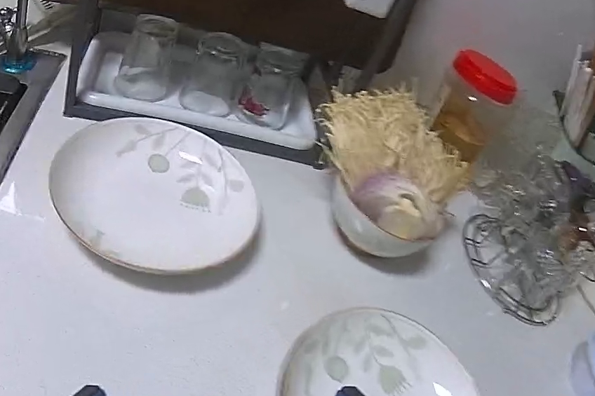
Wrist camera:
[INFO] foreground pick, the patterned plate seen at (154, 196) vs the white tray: patterned plate
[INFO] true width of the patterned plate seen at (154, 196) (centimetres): 18
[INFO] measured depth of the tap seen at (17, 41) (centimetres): 53
